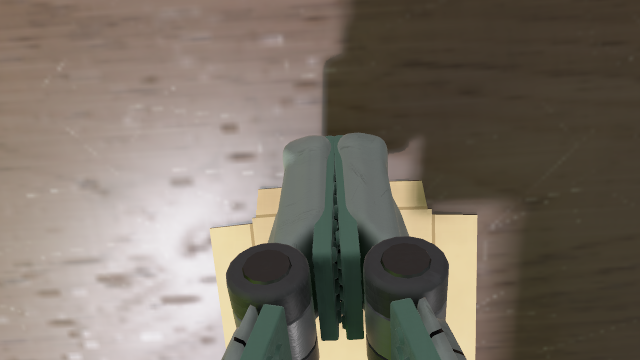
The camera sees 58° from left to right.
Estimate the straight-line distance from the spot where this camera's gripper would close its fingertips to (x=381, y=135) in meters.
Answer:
0.040

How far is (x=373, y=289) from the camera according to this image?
0.098 metres

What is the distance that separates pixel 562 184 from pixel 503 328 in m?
0.051

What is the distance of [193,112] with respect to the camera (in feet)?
0.551

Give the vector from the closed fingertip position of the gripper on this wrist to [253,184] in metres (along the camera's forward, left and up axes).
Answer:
(0.038, 0.024, 0.005)

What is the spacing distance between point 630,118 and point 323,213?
10.4cm

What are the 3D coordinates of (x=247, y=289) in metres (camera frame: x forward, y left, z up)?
(0.097, 0.012, -0.019)

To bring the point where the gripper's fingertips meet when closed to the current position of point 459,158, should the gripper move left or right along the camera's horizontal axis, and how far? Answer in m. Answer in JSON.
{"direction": "right", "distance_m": 0.037}

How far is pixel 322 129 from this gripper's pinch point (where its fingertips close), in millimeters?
39

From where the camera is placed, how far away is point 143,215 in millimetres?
178

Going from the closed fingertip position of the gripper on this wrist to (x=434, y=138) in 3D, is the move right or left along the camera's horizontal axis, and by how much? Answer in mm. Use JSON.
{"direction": "right", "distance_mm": 29}

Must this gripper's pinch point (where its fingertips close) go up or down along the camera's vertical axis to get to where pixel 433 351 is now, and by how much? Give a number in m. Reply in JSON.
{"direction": "down", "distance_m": 0.019}

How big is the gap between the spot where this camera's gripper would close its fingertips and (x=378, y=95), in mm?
44

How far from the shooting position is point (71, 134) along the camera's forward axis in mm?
171

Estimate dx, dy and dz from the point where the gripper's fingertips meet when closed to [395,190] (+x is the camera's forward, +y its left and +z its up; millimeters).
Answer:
(36, -18, 3)

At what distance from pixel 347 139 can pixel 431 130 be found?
4.1 centimetres

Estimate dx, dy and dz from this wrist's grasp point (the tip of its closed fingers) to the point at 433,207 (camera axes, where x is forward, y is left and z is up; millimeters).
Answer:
(38, -30, -2)

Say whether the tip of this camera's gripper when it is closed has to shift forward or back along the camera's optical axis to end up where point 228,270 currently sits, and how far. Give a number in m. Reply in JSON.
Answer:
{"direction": "back", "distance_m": 0.034}

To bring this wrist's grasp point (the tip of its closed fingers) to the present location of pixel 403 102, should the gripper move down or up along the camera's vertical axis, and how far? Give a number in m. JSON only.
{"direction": "up", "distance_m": 0.029}

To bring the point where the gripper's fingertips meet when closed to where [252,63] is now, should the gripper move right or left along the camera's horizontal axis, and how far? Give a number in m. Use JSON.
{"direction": "left", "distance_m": 0.023}
